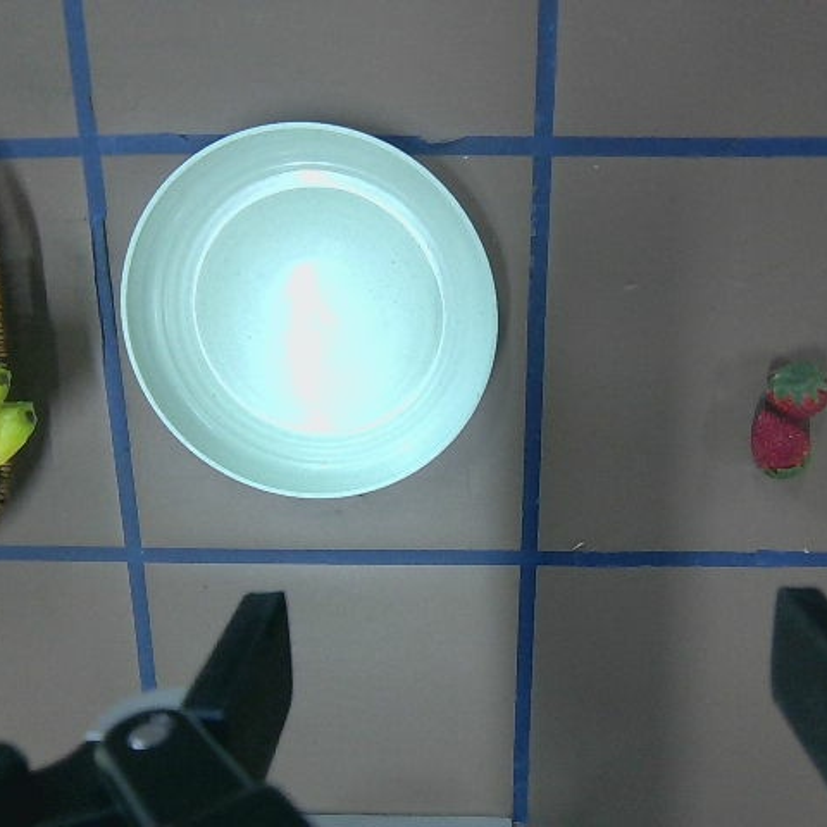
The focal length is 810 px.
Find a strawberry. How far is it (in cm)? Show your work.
Location: (796, 391)
Opposite edges: (797, 362), (797, 417)
Size in pixels = 417 − 362 = 55 px
Actual size ≈ 3.0 cm
Depth = focal length × actual size ÷ size in pixels = 810 × 3.0 ÷ 55 = 44.2 cm
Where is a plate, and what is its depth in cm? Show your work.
Location: (310, 293)
Opposite edges: (121, 310), (497, 310)
Size in pixels = 497 − 121 = 376 px
Actual size ≈ 19.7 cm
Depth = focal length × actual size ÷ size in pixels = 810 × 19.7 ÷ 376 = 42.4 cm
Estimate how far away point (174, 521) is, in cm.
48.3
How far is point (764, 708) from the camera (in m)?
0.518
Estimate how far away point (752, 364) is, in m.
0.454
